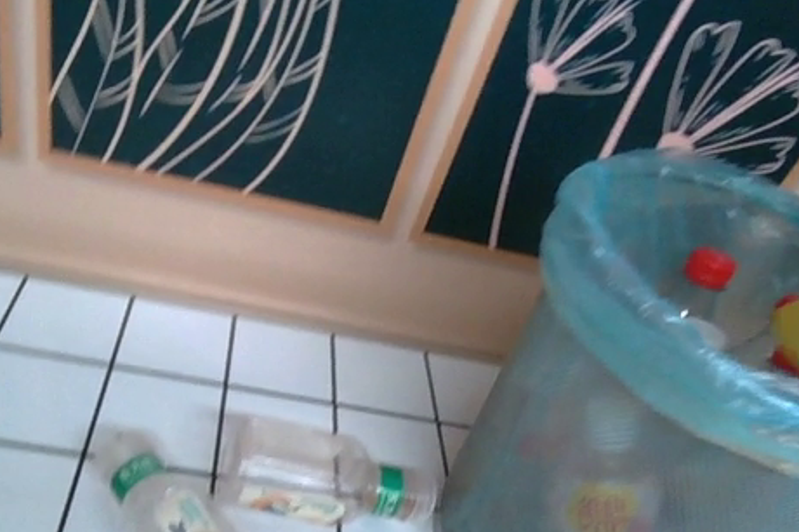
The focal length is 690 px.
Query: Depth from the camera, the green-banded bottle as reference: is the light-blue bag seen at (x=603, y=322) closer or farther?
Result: closer
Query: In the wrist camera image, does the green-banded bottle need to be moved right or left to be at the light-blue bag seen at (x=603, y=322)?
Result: right
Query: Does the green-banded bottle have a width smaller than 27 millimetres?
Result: No
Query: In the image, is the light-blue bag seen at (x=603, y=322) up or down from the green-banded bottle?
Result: up
